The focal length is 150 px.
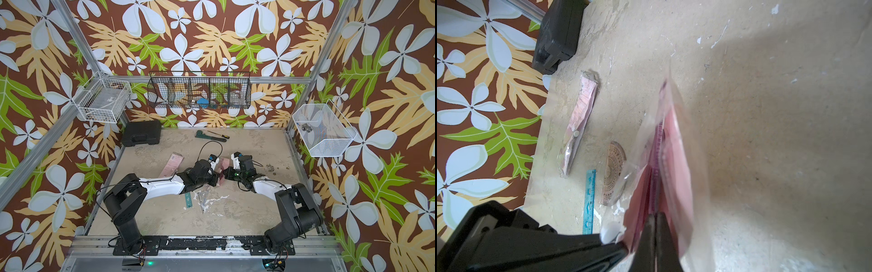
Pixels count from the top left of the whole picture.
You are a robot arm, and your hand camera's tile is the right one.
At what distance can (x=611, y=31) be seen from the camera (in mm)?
331

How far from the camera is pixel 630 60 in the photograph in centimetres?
26.7

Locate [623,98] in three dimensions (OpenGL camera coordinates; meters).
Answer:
(-0.052, 0.060, -0.264)

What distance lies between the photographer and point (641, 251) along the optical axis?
0.213 ft

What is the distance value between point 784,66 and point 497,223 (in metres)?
0.254

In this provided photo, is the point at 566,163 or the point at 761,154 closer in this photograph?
the point at 761,154

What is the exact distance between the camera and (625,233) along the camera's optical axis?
9.4 centimetres

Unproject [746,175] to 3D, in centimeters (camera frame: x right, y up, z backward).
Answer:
(7.9, -3.2, -13.0)

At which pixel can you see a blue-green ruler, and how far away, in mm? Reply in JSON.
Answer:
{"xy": [590, 200], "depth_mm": 279}

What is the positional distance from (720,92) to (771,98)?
0.043m

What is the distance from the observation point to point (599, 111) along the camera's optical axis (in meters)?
0.311

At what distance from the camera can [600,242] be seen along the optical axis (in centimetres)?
9.5

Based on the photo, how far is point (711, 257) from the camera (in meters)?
0.137

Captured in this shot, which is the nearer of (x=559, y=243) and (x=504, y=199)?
(x=559, y=243)

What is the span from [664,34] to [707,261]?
260mm

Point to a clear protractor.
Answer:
(613,173)

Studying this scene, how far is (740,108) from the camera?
0.141 meters

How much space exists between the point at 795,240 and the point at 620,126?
0.753 ft

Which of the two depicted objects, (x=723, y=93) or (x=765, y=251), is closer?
(x=765, y=251)
